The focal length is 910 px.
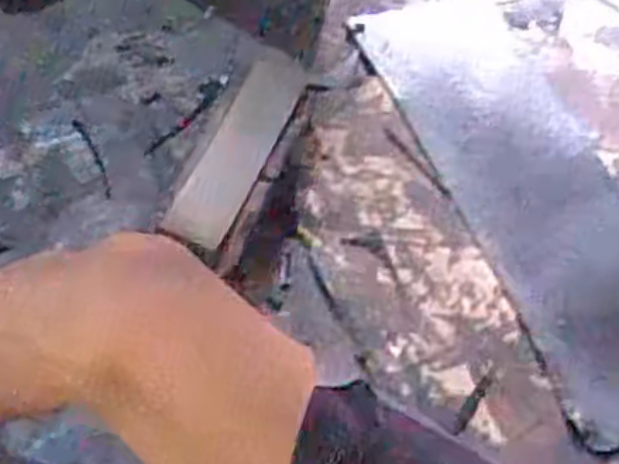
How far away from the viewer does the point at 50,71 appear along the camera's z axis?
85.1 centimetres

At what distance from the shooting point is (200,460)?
1.750ft

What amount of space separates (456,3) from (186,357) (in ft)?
1.867

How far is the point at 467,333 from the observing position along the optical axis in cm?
78.3

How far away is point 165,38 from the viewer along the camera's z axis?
0.881m

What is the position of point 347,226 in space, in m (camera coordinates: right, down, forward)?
(0.030, -0.006, 0.810)

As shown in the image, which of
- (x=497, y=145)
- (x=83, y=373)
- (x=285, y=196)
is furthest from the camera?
(x=497, y=145)

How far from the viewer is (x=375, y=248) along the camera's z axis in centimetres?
80.5

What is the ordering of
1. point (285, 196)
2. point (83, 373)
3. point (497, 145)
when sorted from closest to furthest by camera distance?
1. point (83, 373)
2. point (285, 196)
3. point (497, 145)

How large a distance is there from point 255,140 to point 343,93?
101 millimetres

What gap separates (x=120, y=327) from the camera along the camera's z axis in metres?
0.533

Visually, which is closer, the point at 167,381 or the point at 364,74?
the point at 167,381

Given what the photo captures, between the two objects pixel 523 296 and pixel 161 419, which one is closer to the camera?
pixel 161 419

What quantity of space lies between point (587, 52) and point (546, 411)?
373 mm

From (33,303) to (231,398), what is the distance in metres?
0.130

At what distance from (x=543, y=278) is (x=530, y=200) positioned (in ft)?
0.240

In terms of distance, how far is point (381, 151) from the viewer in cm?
85.6

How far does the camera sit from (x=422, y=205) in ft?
2.757

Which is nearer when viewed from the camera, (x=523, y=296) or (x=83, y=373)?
(x=83, y=373)

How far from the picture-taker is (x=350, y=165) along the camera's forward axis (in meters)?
0.841

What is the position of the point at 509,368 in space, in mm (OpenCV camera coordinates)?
(151, 105, 769)

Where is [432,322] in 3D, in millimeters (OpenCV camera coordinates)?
(95, 72, 782)

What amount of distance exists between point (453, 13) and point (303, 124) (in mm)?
223
